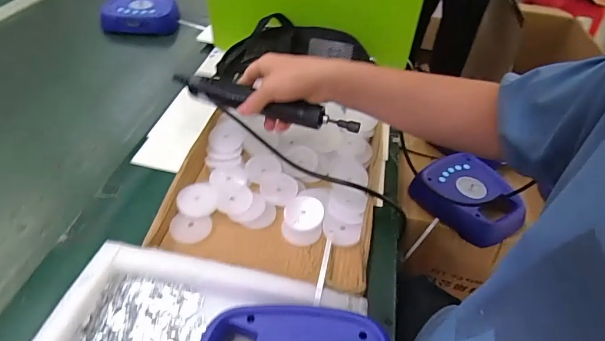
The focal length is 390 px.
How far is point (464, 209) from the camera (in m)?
0.660
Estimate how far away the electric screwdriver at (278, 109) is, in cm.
53.4
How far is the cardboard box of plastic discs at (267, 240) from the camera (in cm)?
54.9
